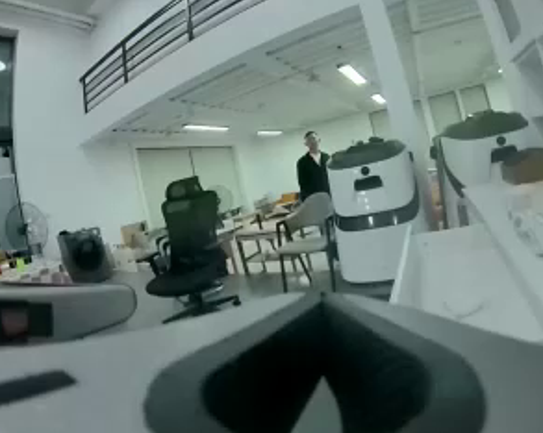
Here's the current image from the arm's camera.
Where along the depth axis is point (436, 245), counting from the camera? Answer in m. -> 0.79m
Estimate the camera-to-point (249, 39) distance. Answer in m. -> 2.51m
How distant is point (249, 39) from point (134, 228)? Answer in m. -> 4.38m
